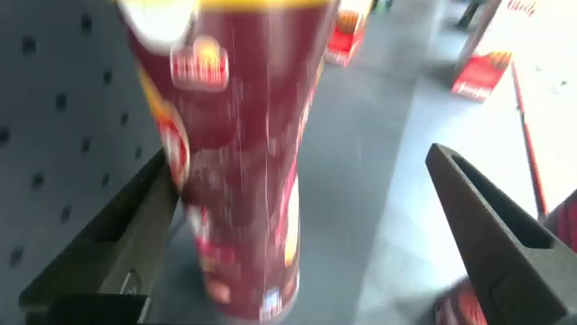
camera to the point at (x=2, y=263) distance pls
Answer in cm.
That's 12.4 cm.

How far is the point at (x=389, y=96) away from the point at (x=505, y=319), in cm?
Around 37.6 cm, point to point.

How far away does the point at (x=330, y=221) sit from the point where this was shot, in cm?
Roughly 26.0 cm.

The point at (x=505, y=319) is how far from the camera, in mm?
Depth: 82 mm.

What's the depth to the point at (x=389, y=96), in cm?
The point at (x=389, y=96) sits about 42.5 cm away.

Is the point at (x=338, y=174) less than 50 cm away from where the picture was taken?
Yep.

